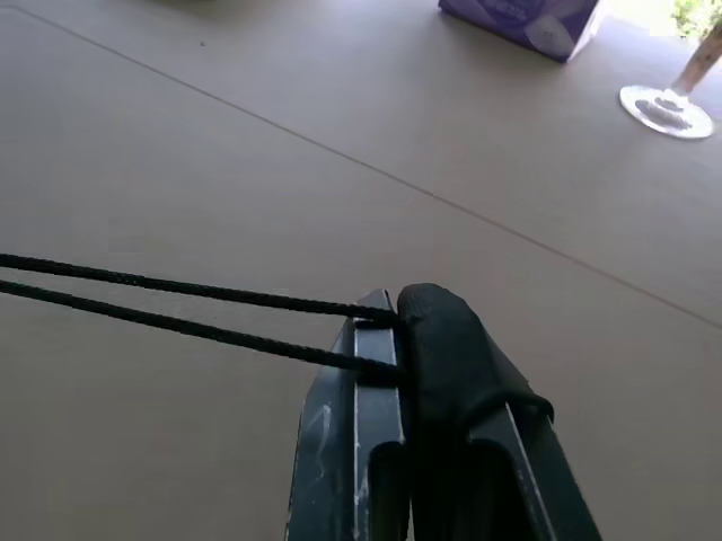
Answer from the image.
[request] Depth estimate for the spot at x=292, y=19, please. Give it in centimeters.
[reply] approximately 31.8 centimeters
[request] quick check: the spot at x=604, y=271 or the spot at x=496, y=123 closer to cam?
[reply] the spot at x=604, y=271
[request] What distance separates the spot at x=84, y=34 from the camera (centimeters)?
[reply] approximately 25.9 centimeters
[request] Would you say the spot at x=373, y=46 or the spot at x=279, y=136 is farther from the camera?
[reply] the spot at x=373, y=46
